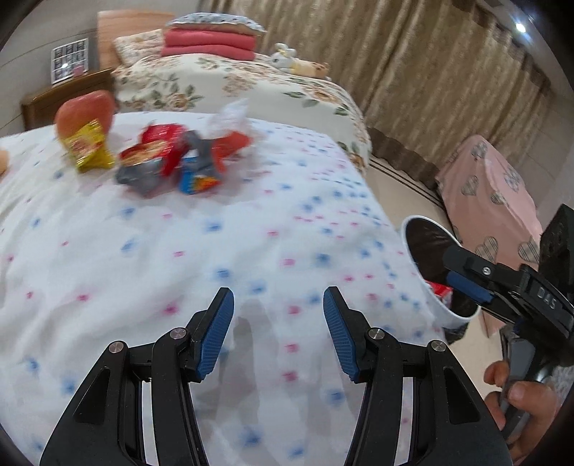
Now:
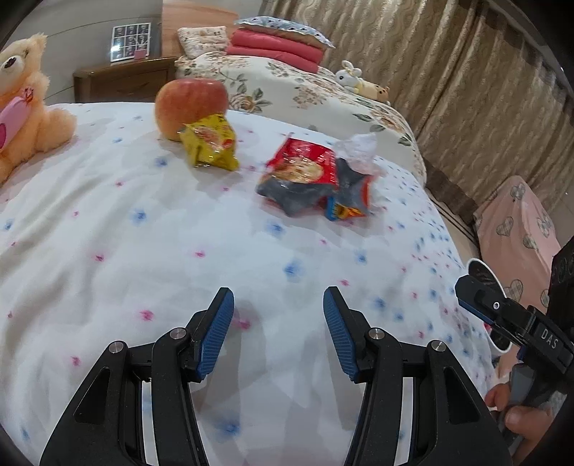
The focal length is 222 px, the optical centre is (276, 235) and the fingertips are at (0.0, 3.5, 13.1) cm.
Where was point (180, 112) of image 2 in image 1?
[68, 129]
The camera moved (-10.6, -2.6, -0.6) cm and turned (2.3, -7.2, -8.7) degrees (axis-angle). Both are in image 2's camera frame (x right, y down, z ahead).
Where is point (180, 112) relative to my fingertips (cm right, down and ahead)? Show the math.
Match in image 1: (68, 129)
Lens distortion: too large to triangulate
Depth by eye ≈ 19.3 cm
Right of the camera ≈ -10.1 cm
Down from the camera ≈ -13.1 cm
Offset = (right, down, depth) − fingertips = (-10.1, -13.1, 19.3) − (0.0, 3.5, 13.1) = (-10.1, -16.6, 6.2) cm
Would closing now pinch that exact spot? no
